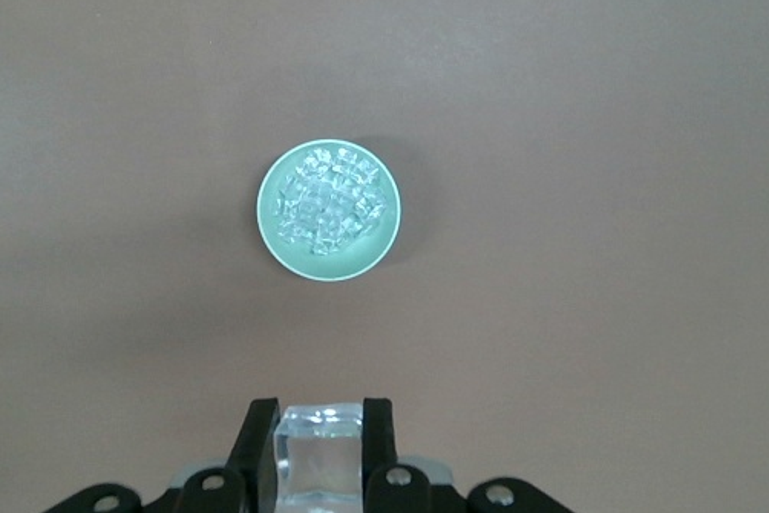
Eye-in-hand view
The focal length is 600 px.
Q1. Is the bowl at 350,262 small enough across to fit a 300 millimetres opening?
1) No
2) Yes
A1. 2

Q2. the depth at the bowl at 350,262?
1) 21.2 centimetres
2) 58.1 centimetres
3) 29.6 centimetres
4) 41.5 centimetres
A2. 2

